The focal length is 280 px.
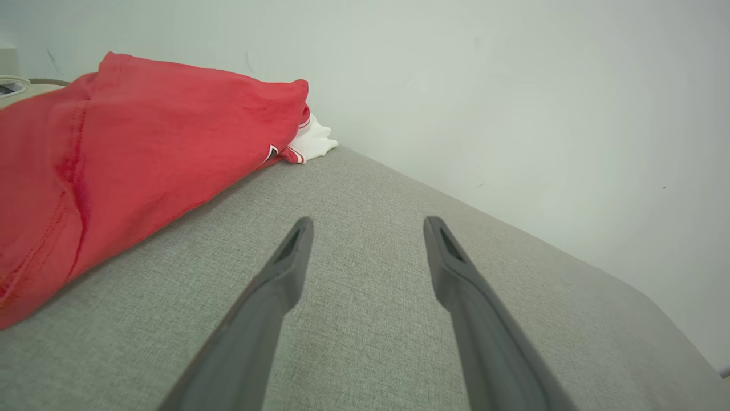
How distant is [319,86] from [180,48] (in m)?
0.285

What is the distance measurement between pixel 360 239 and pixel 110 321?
176 mm

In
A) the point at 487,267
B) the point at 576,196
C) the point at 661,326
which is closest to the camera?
the point at 487,267

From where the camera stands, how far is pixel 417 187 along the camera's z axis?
16.66 inches

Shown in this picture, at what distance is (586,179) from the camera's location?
602 mm

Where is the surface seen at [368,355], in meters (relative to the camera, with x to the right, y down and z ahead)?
(0.003, 0.102, 0.180)

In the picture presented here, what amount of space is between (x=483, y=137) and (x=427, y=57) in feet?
0.643

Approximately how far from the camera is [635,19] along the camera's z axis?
462 mm

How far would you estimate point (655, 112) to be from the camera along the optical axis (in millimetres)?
530

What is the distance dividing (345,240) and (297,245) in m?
0.157

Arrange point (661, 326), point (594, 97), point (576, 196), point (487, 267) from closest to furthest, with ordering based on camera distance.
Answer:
1. point (487, 267)
2. point (661, 326)
3. point (594, 97)
4. point (576, 196)

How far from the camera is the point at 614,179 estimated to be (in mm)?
597

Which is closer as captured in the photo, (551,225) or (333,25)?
(333,25)

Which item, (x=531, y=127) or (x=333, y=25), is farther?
(x=531, y=127)

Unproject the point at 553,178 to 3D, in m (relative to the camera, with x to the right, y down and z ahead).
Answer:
(0.418, -0.041, 0.606)

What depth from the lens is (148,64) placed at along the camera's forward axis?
0.232 metres

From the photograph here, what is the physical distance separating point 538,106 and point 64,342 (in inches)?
27.08

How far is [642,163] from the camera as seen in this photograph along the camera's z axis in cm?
57.6

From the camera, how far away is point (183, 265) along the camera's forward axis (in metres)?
0.175

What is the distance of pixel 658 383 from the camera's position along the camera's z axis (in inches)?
11.19

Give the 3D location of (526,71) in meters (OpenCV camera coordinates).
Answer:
(0.306, -0.238, 0.515)

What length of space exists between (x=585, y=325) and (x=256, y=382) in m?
0.385

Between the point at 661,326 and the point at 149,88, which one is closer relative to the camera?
the point at 149,88
